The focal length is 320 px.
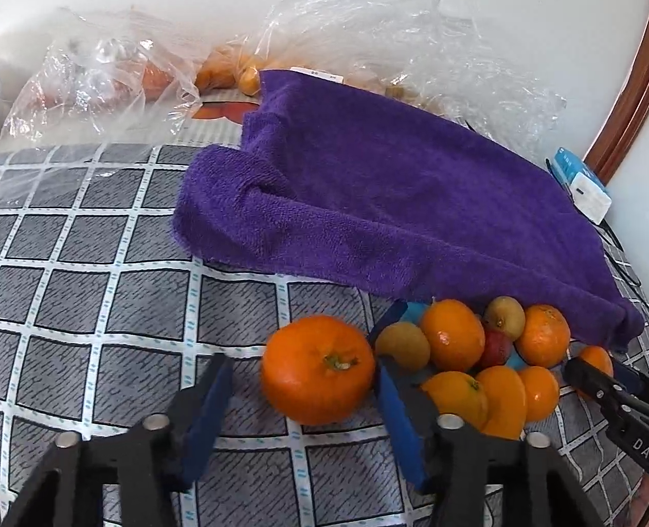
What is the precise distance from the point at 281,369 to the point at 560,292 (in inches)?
7.15

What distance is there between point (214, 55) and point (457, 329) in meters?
0.349

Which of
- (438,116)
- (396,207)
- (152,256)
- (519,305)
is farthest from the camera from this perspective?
(438,116)

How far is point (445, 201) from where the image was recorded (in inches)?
9.30

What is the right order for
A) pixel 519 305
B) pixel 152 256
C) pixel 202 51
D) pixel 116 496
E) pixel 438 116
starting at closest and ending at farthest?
pixel 116 496, pixel 152 256, pixel 519 305, pixel 202 51, pixel 438 116

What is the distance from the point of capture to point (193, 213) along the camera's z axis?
0.141 meters

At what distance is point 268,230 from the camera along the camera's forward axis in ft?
0.449

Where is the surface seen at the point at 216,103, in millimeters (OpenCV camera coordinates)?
(-101, -157, 267)

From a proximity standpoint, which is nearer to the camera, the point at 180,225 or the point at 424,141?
the point at 180,225

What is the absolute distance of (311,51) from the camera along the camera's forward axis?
294 millimetres

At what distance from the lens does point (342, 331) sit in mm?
109

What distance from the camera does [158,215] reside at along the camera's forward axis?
6.13 inches

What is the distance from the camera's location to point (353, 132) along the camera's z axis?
26.5 centimetres

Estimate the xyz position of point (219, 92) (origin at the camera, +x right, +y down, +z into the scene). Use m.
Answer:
(-0.109, -0.185, 0.291)

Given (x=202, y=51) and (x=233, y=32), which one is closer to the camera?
(x=202, y=51)

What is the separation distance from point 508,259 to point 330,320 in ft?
0.577

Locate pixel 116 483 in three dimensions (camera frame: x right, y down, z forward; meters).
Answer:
(-0.053, 0.057, 0.054)

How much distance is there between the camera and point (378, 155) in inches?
9.95

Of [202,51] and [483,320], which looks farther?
[202,51]

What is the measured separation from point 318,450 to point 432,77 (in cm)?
40.1

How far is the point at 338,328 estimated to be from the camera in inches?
4.33

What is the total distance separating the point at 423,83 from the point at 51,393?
0.432m

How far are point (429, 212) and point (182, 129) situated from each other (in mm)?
204
